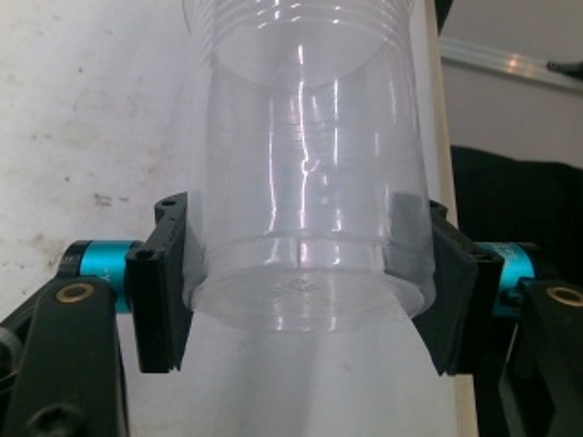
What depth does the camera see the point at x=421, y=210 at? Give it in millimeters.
~86mm
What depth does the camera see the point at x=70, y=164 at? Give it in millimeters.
~183mm
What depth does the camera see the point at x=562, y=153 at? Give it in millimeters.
~1160mm
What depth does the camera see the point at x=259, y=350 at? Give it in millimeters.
~162mm
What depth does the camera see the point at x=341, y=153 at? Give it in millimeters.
~81mm
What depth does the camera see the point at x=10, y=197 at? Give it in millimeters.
~171mm
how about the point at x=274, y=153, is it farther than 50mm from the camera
yep
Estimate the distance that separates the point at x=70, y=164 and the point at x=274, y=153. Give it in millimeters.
~147mm
